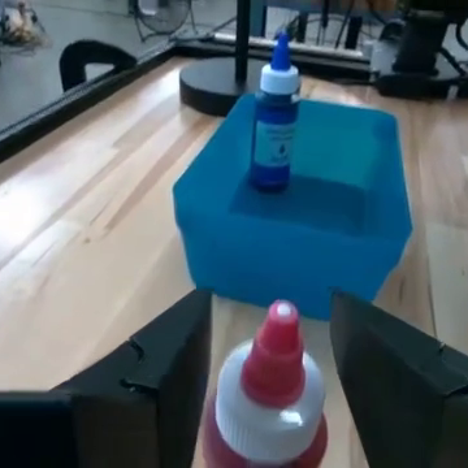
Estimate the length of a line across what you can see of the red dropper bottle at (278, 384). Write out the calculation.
Actual span ≈ 2.6 cm
Endpoints: (217, 384), (323, 384)
Apparent span = 323 - 217 = 106 px
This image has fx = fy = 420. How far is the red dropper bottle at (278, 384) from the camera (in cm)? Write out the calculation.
Distance = focal length * actual span / apparent span = 420 * 2.6 / 106 = 10.3 cm
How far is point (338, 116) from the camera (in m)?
0.327
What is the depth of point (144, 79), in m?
0.567
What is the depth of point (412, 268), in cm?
28.8
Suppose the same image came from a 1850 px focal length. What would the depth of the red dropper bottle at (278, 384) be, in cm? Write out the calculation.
Distance = focal length * actual span / apparent span = 1850 * 2.6 / 106 = 45.4 cm
